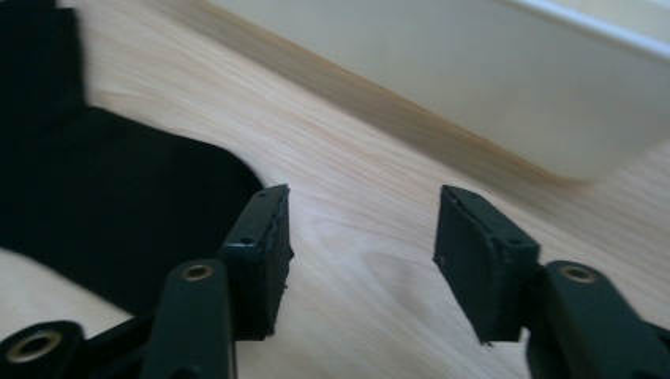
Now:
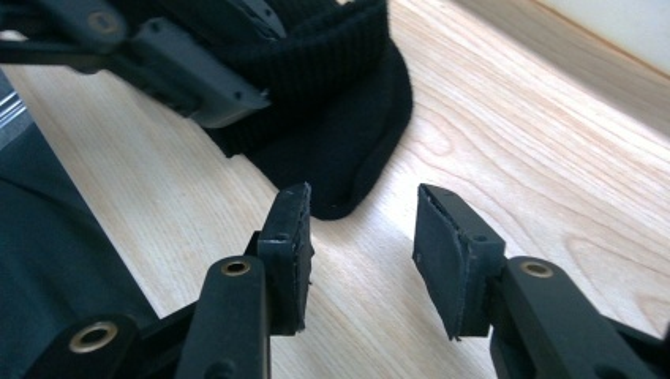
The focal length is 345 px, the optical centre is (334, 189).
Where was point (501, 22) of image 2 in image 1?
[271, 63]
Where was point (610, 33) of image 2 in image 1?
[339, 63]
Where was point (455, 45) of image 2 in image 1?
[235, 85]
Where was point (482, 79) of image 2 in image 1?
[255, 109]
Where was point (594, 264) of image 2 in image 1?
[336, 238]
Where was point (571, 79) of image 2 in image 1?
[321, 100]
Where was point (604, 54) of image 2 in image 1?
[344, 78]
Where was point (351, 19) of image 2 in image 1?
moved
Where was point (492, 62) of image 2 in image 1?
[263, 95]
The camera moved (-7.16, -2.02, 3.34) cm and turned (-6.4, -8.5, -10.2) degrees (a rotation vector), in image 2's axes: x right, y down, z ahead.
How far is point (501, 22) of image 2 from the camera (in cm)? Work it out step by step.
Same point in image 1: (271, 63)
Lens distortion: small
Corrected for the turn = (271, 63) rotated by (6.4, 8.5, 10.2) degrees = (348, 14)
Shift in x = 348 - 501 = -153 px
Pixels from centre = 348 - 334 = 14 px
Depth = (focal length · move right - pixels from centre · move ahead) / shift = (345 · (-7.16) - 14 · 3.34) / (-153) = (-2470.2 - 46.76) / (-153) = -2516.96 / (-153) = 16.5 cm
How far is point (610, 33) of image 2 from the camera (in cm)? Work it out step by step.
Same point in image 1: (339, 63)
Lens distortion: small
Corrected for the turn = (339, 63) rotated by (6.4, 8.5, 10.2) degrees = (420, 22)
Shift in x = 420 - 610 = -190 px
Pixels from centre = 420 - 334 = 86 px
Depth = (focal length · move right - pixels from centre · move ahead) / shift = (345 · (-7.16) - 86 · 3.34) / (-190) = (-2470.2 - 287.24) / (-190) = -2757.44 / (-190) = 14.5 cm
